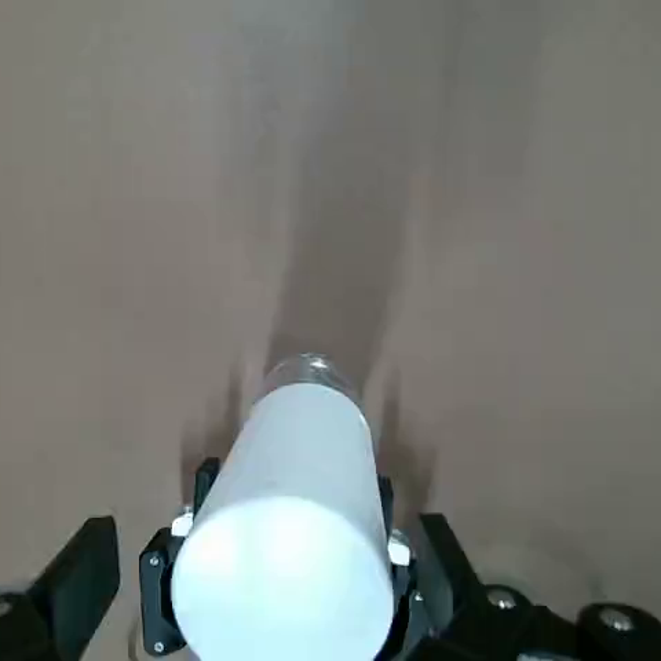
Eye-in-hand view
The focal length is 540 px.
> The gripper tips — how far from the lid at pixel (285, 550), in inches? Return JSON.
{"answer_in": 1}
